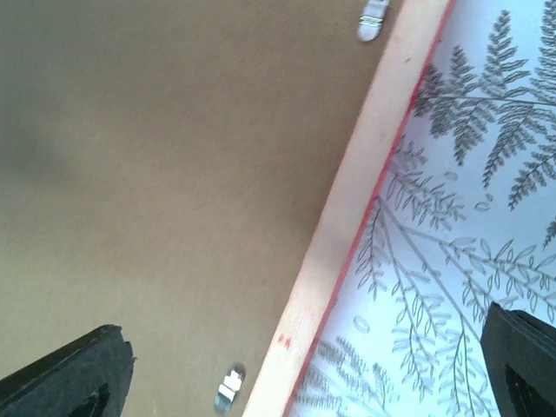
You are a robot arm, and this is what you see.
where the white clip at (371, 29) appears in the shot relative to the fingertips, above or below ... above
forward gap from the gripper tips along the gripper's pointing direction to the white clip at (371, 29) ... 9.3 cm
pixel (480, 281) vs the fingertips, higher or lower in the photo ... higher
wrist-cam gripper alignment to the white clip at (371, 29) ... 2.5 cm to the right; 7.4 cm up
